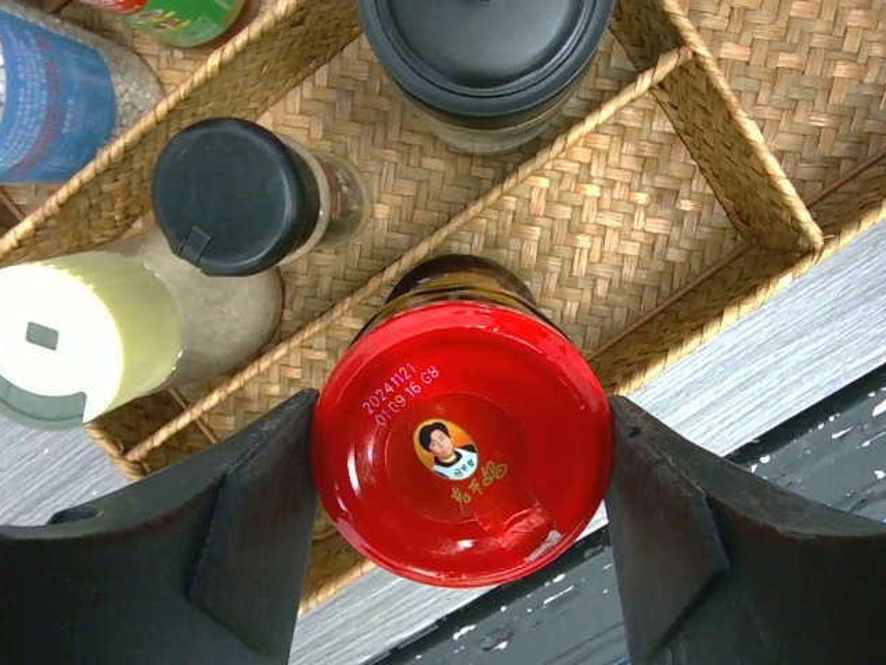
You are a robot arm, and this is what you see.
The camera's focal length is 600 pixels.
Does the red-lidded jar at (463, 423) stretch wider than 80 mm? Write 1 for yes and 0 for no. 0
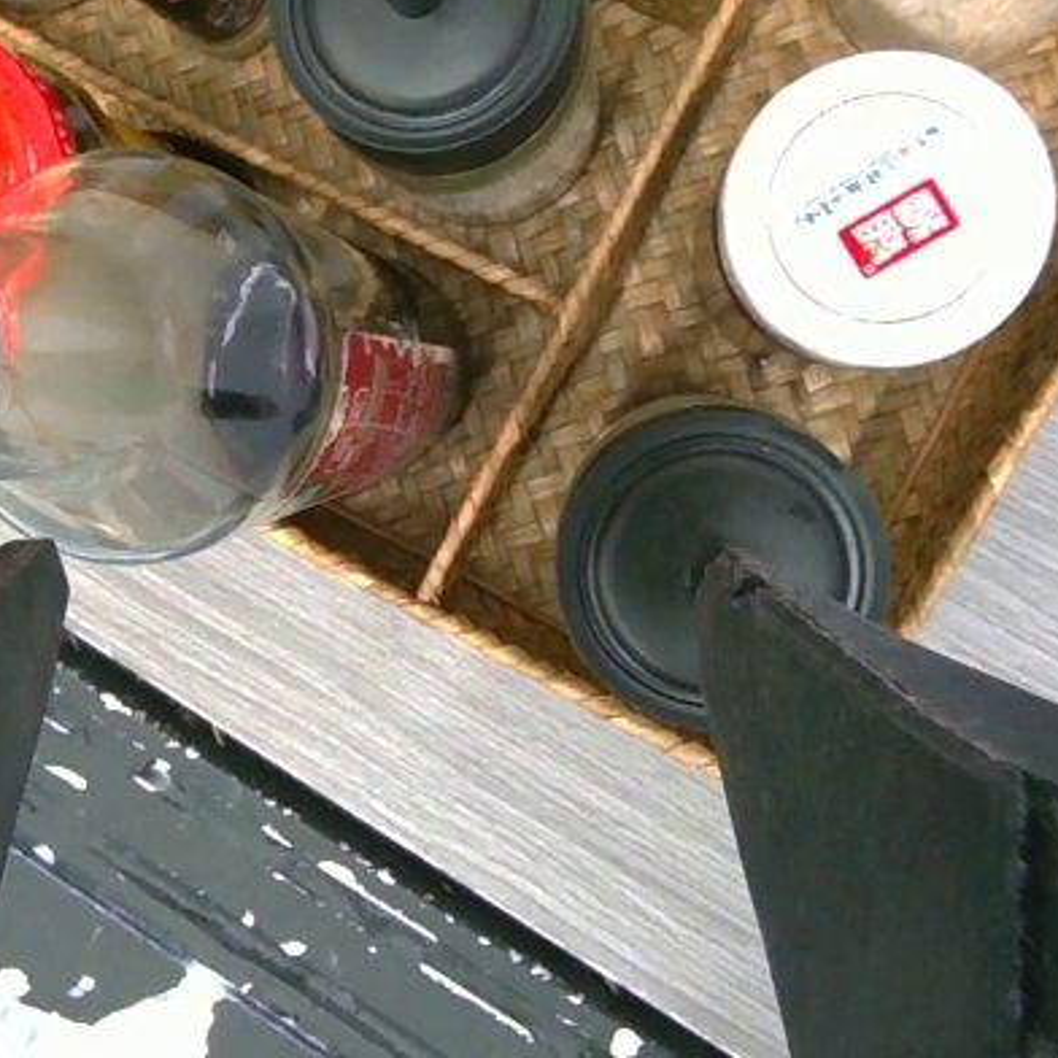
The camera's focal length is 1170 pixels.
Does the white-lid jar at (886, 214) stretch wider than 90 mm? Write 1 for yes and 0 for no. 0
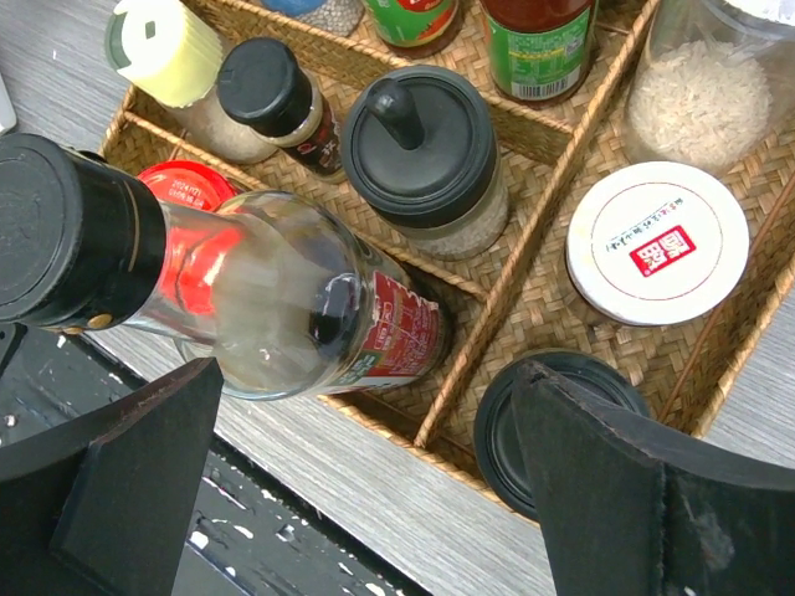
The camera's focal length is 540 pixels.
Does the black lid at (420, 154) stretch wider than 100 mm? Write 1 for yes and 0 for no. 0
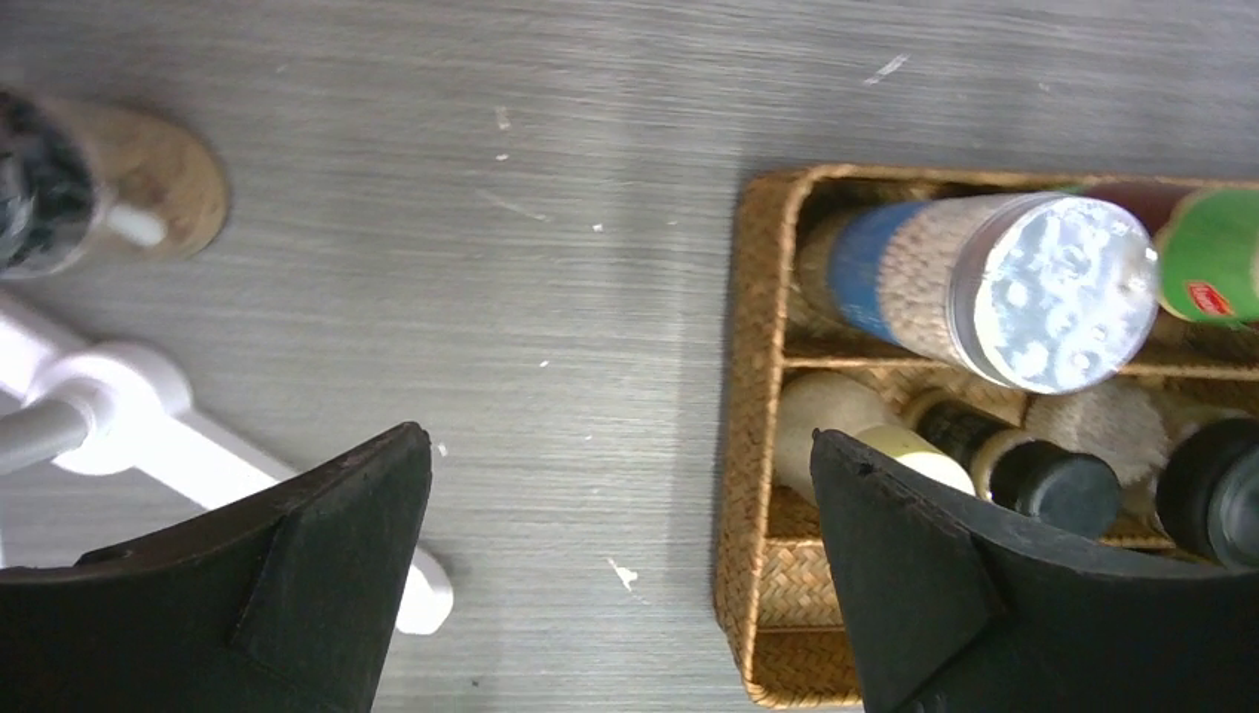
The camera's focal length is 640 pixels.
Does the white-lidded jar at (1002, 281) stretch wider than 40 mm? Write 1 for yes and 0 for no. 1
